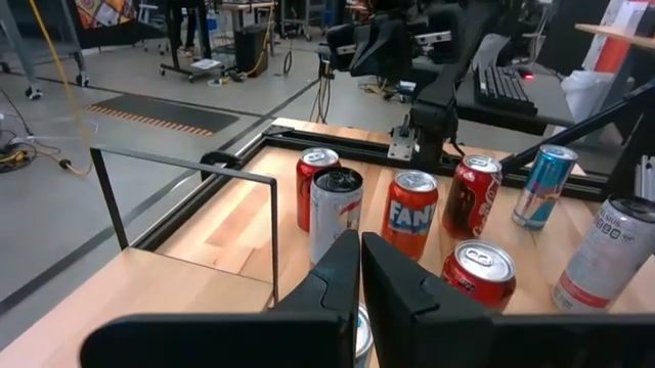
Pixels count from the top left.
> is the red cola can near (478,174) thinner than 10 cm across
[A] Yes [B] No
A
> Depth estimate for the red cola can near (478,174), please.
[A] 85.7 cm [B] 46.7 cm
B
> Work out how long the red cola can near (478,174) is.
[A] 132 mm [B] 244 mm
A
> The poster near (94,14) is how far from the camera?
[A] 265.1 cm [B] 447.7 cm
B
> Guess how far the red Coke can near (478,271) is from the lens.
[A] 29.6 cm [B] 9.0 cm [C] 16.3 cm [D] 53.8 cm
A
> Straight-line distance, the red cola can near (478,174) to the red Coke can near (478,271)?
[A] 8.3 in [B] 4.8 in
A
